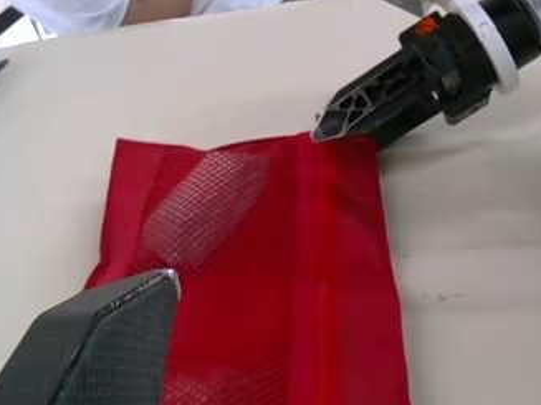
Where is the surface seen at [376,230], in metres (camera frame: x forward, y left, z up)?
(0.342, -0.057, -0.015)

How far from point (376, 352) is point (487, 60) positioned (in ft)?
0.565

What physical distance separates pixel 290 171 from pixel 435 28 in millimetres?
114

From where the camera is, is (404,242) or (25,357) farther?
(404,242)

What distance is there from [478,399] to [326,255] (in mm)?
105

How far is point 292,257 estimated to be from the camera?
0.331 meters

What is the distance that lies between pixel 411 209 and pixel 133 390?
29.7 centimetres

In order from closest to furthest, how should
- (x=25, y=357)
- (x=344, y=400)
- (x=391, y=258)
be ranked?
(x=25, y=357)
(x=344, y=400)
(x=391, y=258)

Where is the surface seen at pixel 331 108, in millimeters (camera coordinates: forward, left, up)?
(382, -37, 55)

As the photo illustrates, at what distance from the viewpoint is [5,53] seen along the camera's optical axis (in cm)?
72.6

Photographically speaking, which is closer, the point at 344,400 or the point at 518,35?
the point at 344,400

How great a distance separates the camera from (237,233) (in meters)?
0.355

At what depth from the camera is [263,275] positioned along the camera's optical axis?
1.074ft

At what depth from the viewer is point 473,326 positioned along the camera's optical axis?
288mm

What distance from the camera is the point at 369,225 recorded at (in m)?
0.344

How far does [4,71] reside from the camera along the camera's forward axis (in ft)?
2.260

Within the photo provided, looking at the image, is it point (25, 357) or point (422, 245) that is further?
point (422, 245)

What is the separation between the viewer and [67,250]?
404 mm

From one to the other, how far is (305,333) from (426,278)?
71mm

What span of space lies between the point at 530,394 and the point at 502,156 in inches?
6.78

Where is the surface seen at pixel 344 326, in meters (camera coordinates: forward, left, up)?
(0.292, -0.034, -0.057)

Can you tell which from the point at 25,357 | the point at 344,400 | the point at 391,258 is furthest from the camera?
the point at 391,258

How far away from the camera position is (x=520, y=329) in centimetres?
28.1
